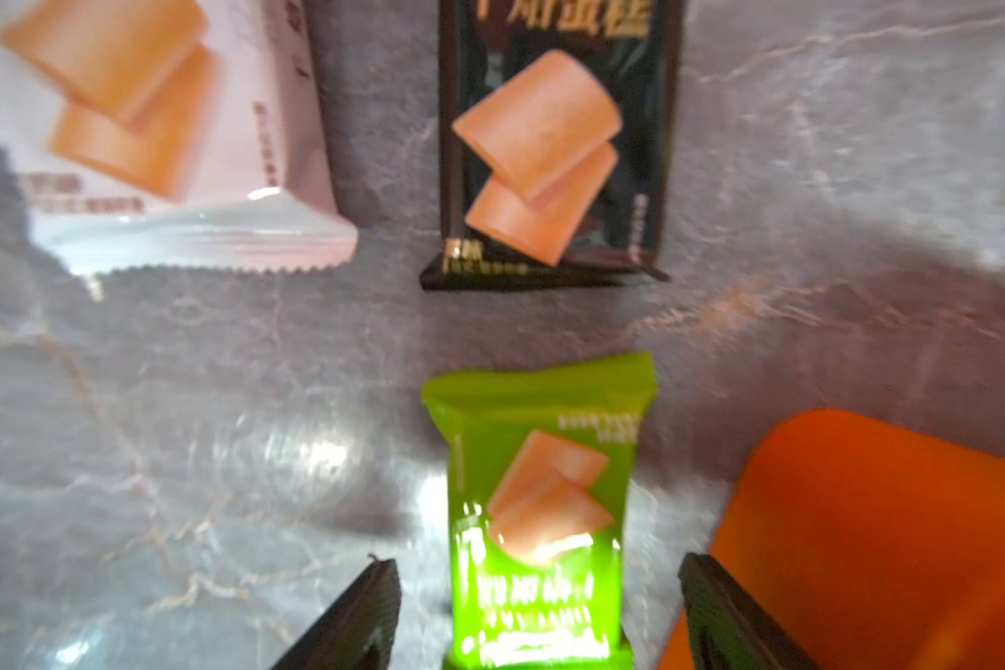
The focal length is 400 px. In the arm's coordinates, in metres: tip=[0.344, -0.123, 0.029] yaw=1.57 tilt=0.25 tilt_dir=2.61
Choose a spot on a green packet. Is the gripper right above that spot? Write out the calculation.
Green packet: pixel (537, 491)
Going straight down, the gripper lands at: (540, 565)
Offset right in the picture ≈ -0.001 m
Offset up in the picture ≈ 0.020 m
Picture right, in the arm's axes = (cos(yaw), sin(yaw)) = (cos(1.57), sin(1.57)) = (0.001, 1.000)
Picture up, in the arm's axes = (-sin(yaw), cos(yaw)) = (-1.000, 0.001)
Move = offset right · picture right + offset up · picture up = -0.001 · (0.001, 1.000) + 0.020 · (-1.000, 0.001) = (-0.020, -0.001) m
Target = tip + move = (0.344, -0.123) + (-0.020, -0.001) = (0.324, -0.124) m
Distance to move = √((-0.020)² + (-0.001)²) = 0.02002 m
Lined up (within 0.02 m)? 0.02002 ≥ 0.02, so no
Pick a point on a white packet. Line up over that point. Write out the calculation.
White packet: pixel (163, 135)
Going straight down, the gripper lands at: (540, 565)
Offset right in the picture ≈ -0.063 m
Offset up in the picture ≈ 0.090 m
Picture right, in the arm's axes = (cos(yaw), sin(yaw)) = (cos(1.57), sin(1.57)) = (0.001, 1.000)
Picture up, in the arm's axes = (-sin(yaw), cos(yaw)) = (-1.000, 0.001)
Move = offset right · picture right + offset up · picture up = -0.063 · (0.001, 1.000) + 0.090 · (-1.000, 0.001) = (-0.090, -0.063) m
Target = tip + move = (0.344, -0.123) + (-0.090, -0.063) = (0.254, -0.186) m
Distance to move = √((-0.090)² + (-0.063)²) = 0.110 m
Already lined up (within 0.02 m)? 0.110 ≥ 0.02, so no
